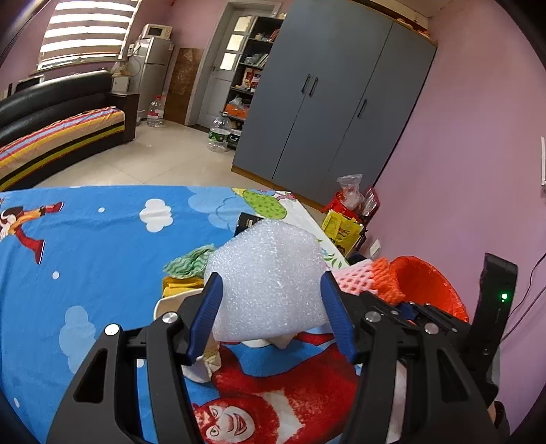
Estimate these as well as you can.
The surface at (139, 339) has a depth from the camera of 6 centimeters.
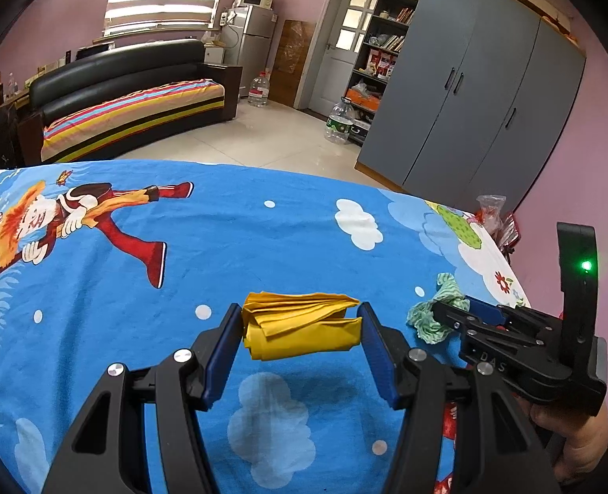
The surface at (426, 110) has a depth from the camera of 125 centimeters.
